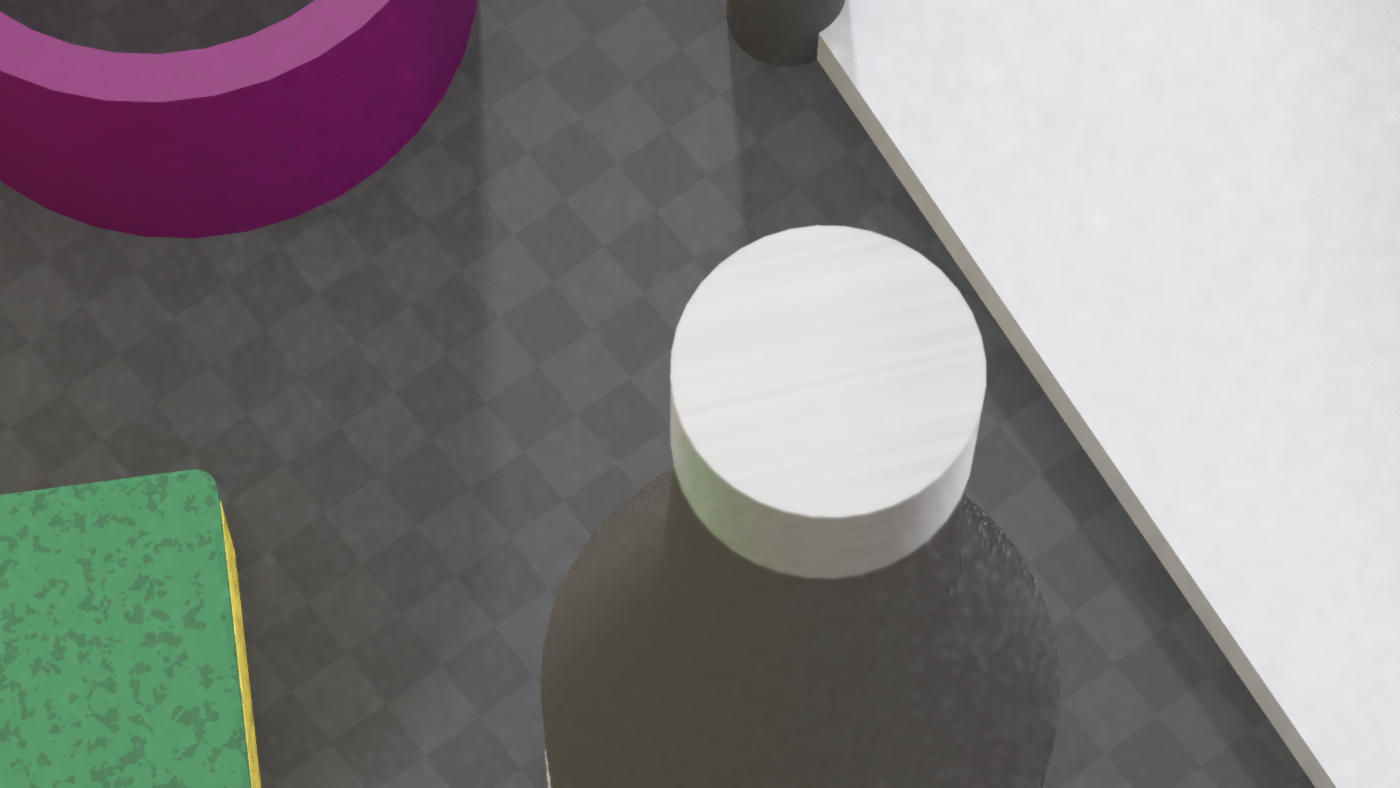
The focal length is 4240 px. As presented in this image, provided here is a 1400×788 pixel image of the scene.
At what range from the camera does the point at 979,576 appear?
0.459 meters

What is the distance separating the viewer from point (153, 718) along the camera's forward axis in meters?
0.599

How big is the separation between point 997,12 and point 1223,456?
0.267 feet

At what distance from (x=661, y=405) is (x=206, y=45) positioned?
3.74 inches

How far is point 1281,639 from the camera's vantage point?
0.627 metres

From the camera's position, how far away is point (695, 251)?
0.660m

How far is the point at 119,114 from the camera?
0.620 meters

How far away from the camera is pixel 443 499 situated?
2.114 feet

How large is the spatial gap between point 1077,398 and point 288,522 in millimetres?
121

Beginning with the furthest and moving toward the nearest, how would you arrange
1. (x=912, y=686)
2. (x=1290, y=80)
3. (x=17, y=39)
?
1. (x=1290, y=80)
2. (x=17, y=39)
3. (x=912, y=686)

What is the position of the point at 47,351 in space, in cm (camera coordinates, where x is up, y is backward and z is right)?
(0.7, -65.3, -10.0)

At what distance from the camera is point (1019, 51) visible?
66.4cm

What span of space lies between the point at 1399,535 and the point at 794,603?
233 millimetres

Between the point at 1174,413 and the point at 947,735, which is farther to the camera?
the point at 1174,413

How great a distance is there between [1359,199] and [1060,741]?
3.85 inches

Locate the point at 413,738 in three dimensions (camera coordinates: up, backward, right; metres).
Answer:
(-0.051, -0.630, -0.043)

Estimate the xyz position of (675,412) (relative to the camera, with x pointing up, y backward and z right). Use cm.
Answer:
(-0.2, -40.3, -0.2)

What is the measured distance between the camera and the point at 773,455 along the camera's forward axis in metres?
0.399

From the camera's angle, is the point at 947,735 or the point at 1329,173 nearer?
the point at 947,735

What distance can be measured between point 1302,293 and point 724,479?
267 millimetres

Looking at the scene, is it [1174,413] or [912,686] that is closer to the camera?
[912,686]

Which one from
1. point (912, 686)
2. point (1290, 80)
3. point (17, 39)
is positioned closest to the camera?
point (912, 686)

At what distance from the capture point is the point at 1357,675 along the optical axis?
62.5 cm
